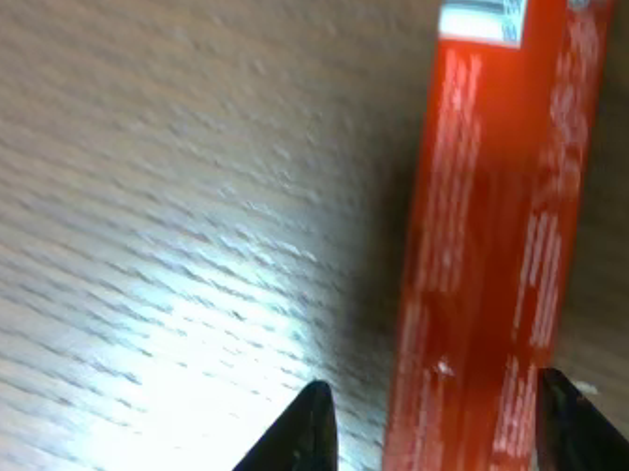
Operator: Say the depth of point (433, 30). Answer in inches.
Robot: 4.2 in
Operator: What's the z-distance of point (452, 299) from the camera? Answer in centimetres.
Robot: 9.2 cm
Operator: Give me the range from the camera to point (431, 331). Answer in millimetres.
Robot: 94 mm
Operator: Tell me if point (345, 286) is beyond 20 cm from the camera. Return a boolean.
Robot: False
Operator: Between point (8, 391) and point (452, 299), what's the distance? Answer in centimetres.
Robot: 8.9 cm
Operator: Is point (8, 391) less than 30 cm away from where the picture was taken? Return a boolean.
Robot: True
